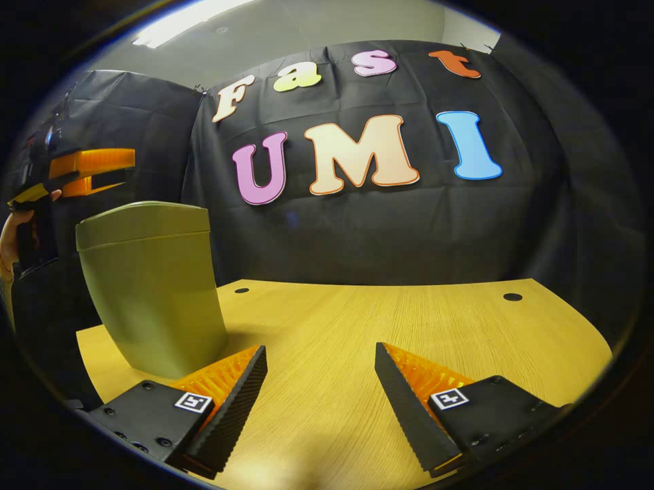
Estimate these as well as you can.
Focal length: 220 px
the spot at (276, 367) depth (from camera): 29.9 cm
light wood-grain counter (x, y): (402, 320)
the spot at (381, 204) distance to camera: 67.3 cm
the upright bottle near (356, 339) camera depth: Not in view
